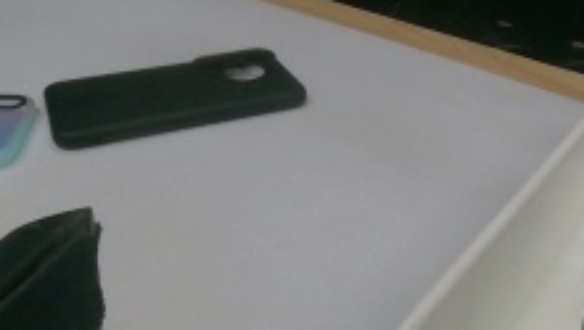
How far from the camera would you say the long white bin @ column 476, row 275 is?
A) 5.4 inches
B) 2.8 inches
A
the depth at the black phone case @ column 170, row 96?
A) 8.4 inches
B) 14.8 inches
B
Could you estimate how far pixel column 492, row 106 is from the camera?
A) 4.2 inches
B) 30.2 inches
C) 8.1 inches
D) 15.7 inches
D
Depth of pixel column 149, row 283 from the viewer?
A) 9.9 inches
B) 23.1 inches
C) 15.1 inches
A
